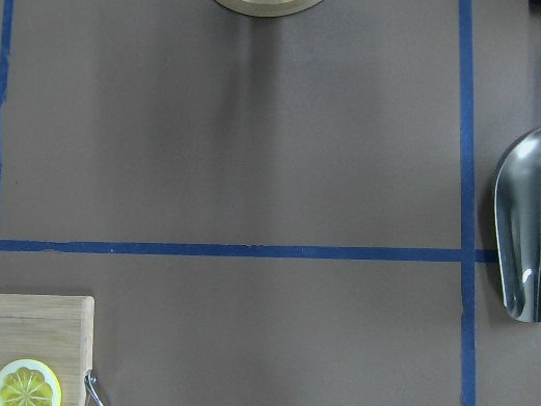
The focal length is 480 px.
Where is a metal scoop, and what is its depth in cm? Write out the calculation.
Position in the image: (518, 171)
Opposite edges: (517, 140), (517, 319)
Apparent size = 319 - 140 = 179 px
True size ~ 13.1 cm
Distance from the camera = focal length * true size / apparent size = 480 * 13.1 / 179 = 35.1 cm
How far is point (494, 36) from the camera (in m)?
0.384
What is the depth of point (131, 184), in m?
0.418
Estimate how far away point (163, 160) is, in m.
0.416
